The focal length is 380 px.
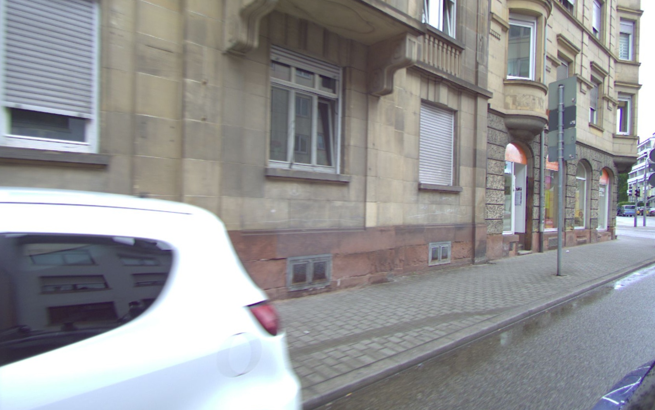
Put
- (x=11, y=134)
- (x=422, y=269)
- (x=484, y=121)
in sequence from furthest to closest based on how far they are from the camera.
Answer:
(x=484, y=121) > (x=422, y=269) > (x=11, y=134)

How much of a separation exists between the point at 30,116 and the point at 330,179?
12.9 feet

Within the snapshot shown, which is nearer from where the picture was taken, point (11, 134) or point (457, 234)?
point (11, 134)

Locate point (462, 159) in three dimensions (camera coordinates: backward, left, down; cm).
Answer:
(-931, -319, -104)

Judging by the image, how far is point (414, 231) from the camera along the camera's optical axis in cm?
799

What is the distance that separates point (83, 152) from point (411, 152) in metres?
5.87

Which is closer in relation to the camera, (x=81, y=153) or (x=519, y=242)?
(x=81, y=153)

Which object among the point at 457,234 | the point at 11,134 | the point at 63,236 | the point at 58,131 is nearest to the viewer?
the point at 63,236

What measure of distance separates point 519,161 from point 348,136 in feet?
26.8

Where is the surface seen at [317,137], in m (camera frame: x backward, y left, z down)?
(-6.21, 0.17, -1.05)

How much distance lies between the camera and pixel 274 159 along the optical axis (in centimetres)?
564

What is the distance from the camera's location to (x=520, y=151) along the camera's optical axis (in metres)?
11.8

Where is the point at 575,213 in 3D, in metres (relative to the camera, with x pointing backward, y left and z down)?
(-14.55, -9.03, 0.29)

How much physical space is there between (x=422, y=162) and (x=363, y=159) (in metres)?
2.32

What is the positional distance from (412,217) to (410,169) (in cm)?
94

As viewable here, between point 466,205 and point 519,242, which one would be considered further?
point 519,242

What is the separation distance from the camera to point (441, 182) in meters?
8.82

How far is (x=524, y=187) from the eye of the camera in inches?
486

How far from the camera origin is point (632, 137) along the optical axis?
720 inches

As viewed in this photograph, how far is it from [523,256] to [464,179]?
324 centimetres

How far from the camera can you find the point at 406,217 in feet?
25.7

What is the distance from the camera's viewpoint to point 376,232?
6823 mm

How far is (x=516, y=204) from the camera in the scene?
1175 cm
